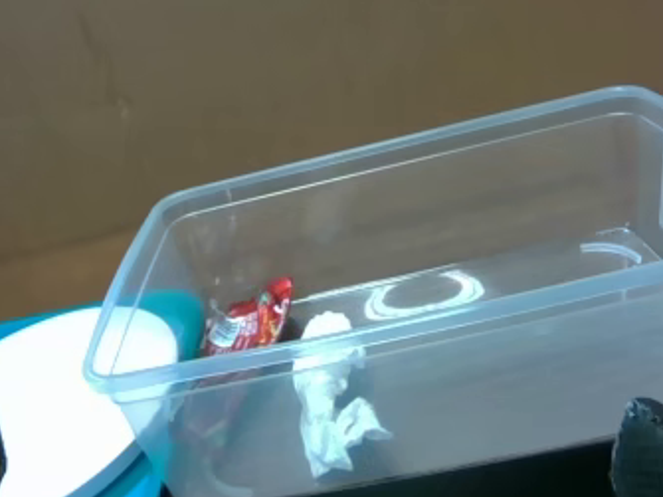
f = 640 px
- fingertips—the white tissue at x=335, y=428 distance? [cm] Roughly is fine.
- About 20 cm.
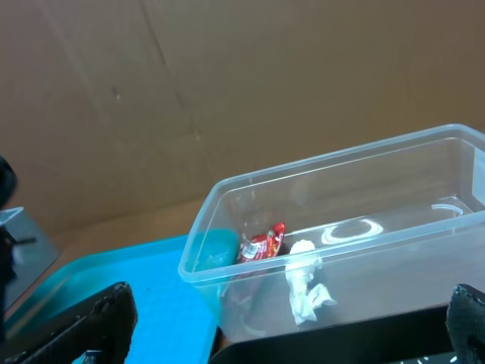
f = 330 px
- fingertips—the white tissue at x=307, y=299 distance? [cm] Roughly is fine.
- About 21 cm.
